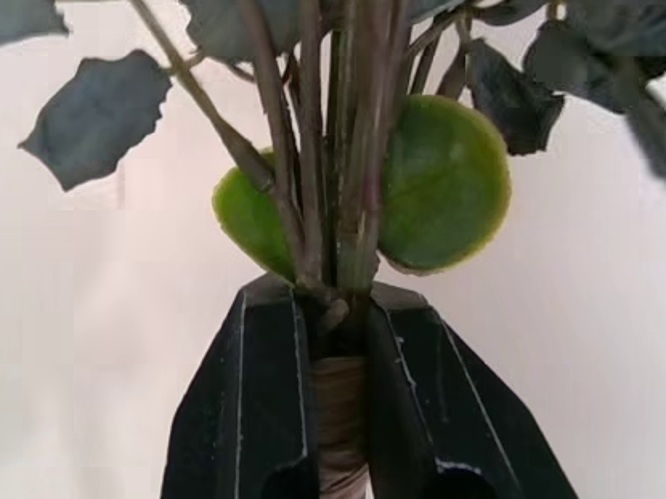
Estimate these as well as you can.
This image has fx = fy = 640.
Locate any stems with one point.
[334, 238]
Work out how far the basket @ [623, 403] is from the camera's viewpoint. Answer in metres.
I'd need a view that shows the basket, and this one doesn't.
